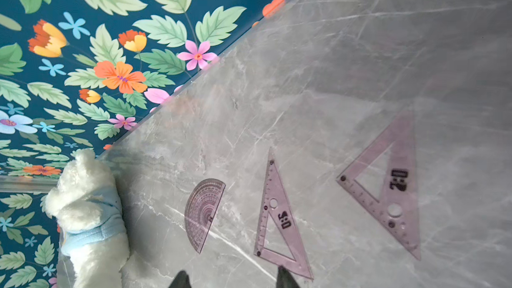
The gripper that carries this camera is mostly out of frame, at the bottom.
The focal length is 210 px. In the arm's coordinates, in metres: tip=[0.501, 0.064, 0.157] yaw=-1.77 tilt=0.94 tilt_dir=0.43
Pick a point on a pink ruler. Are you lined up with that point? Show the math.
Pink ruler: at (393, 209)
Spot straight below the gripper: (320, 249)
Error right in the picture ≈ 0.061 m
Error up in the picture ≈ 0.034 m
Picture right, in the arm's axes = (cos(yaw), sin(yaw)) = (cos(-1.77), sin(-1.77)) = (-0.198, -0.980)
Picture up, in the arm's axes = (-sin(yaw), cos(yaw)) = (0.980, -0.198)
Move = error right * picture right + error up * picture up = 0.061 * (-0.198, -0.980) + 0.034 * (0.980, -0.198) = (0.021, -0.067) m
Goal = tip + move = (0.501, 0.064) + (0.021, -0.067) = (0.522, -0.003) m
Distance to move = sqrt(0.021^2 + (-0.067)^2) = 0.070 m
Lined up (within 0.02 m)? 0.070 >= 0.02, so no
